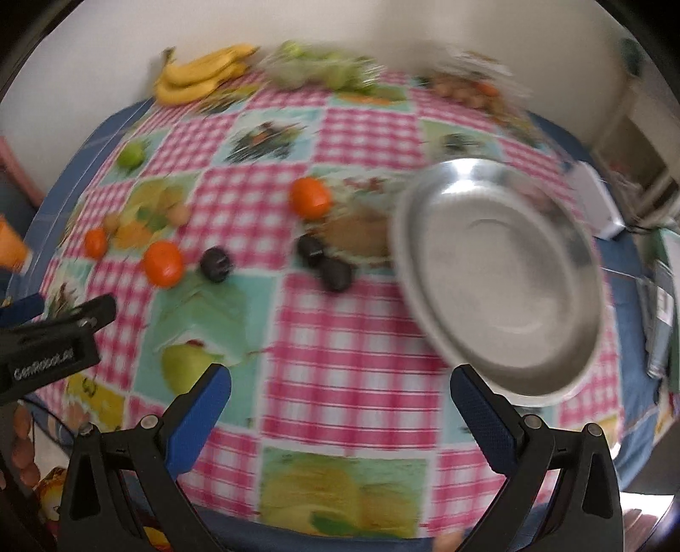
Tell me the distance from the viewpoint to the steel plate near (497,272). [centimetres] 20.1 cm.
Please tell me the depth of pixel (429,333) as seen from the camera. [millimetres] 149 mm.
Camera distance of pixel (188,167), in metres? 0.254 m.
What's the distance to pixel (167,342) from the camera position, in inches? 7.0 in.
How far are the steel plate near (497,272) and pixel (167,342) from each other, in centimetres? 28.7 cm.
